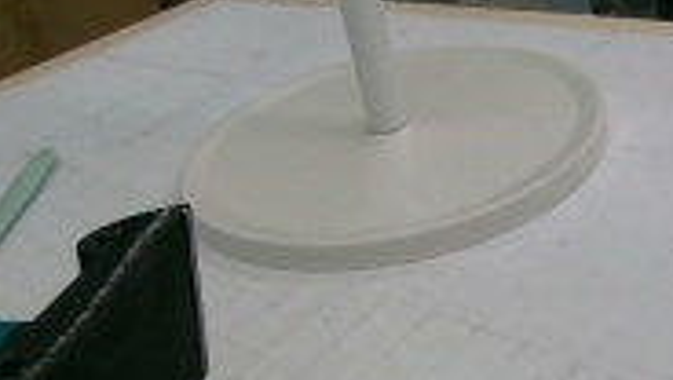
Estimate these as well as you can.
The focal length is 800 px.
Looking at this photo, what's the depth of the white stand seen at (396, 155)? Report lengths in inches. 14.4 in
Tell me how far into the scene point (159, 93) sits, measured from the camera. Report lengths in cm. 55.0 cm
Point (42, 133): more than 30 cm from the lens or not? yep
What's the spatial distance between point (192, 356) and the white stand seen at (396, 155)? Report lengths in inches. 10.7 in
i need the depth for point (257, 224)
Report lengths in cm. 33.7 cm
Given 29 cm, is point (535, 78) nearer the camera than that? nope
